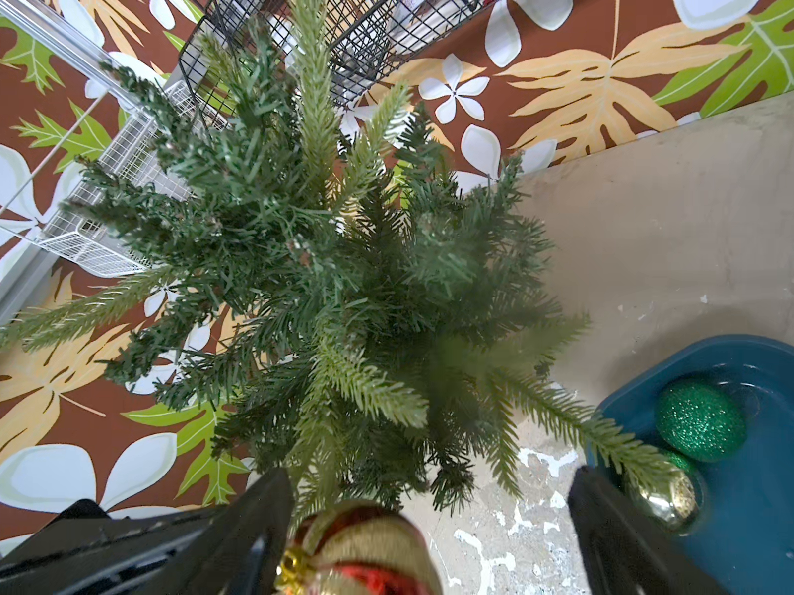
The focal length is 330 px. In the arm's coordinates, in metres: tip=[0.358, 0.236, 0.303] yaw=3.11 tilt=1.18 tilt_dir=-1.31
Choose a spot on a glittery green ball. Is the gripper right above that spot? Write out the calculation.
Glittery green ball: pixel (699, 418)
Going straight down, the gripper lands at: (625, 531)
Gap right in the image ≈ 0.079 m
Gap up in the image ≈ 0.062 m
Image right, in the arm's axes = (cos(yaw), sin(yaw)) = (cos(3.11), sin(3.11)) = (-1.000, 0.032)
Image up, in the arm's axes = (-sin(yaw), cos(yaw)) = (-0.032, -1.000)
Move = gap right × image right + gap up × image up = 0.079 × (-1.000, 0.032) + 0.062 × (-0.032, -1.000) = (-0.081, -0.059) m
New position = tip + move = (0.358, 0.236) + (-0.081, -0.059) = (0.277, 0.177) m
Length of the move = √((-0.081)² + (-0.059)²) = 0.100 m
Lined up (within 0.02 m)? 0.100 ≥ 0.02, so no
